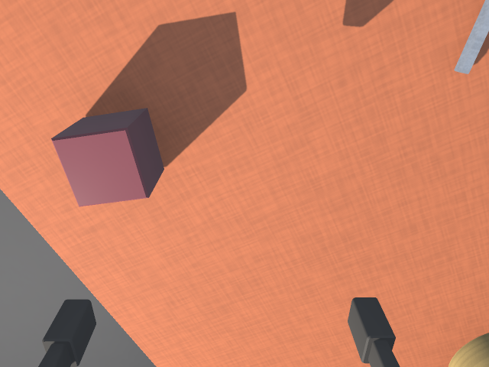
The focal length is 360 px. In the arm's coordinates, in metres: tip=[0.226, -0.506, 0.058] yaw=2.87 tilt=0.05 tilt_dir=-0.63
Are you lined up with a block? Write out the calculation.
Block: at (110, 157)
Spot straight below the gripper: (232, 209)
Offset right in the image ~ -0.047 m
Offset up in the image ~ 0.041 m
Image right, in the arm's axes = (cos(yaw), sin(yaw)) = (cos(2.87), sin(2.87)) = (-0.963, 0.268)
Image up, in the arm's axes = (-sin(yaw), cos(yaw)) = (-0.268, -0.963)
Move = offset right * image right + offset up * image up = -0.047 * (-0.963, 0.268) + 0.041 * (-0.268, -0.963) = (0.034, -0.052) m
Target = tip + move = (0.226, -0.506) + (0.034, -0.052) = (0.260, -0.558) m
Length of the move = sqrt(0.034**2 + (-0.052)**2) = 0.062 m
Lined up (within 0.02 m)? 0.062 >= 0.02, so no
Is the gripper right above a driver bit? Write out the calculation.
Driver bit: at (474, 40)
Spot straight below the gripper: (232, 209)
Offset right in the image ~ 0.097 m
Offset up in the image ~ 0.084 m
Image right, in the arm's axes = (cos(yaw), sin(yaw)) = (cos(2.87), sin(2.87)) = (-0.963, 0.268)
Image up, in the arm's axes = (-sin(yaw), cos(yaw)) = (-0.268, -0.963)
Move = offset right * image right + offset up * image up = 0.097 * (-0.963, 0.268) + 0.084 * (-0.268, -0.963) = (-0.116, -0.055) m
Target = tip + move = (0.226, -0.506) + (-0.116, -0.055) = (0.110, -0.561) m
Length of the move = sqrt((-0.116)**2 + (-0.055)**2) = 0.128 m
Lined up (within 0.02 m)? 0.128 >= 0.02, so no
